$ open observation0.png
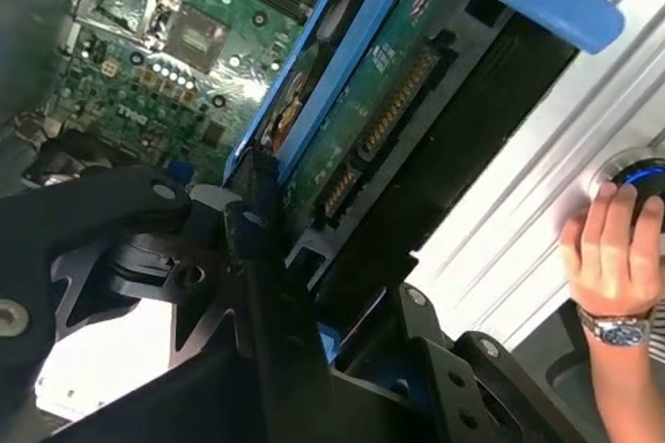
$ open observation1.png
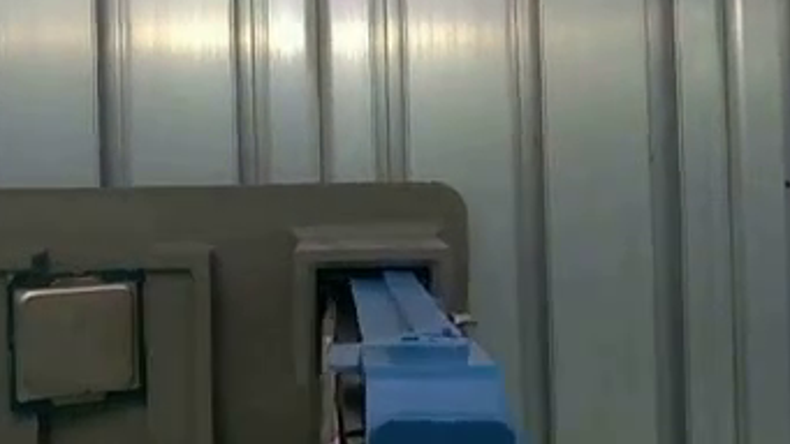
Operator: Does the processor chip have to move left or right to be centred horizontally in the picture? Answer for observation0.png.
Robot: right
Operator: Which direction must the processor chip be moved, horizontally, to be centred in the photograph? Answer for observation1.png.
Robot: right
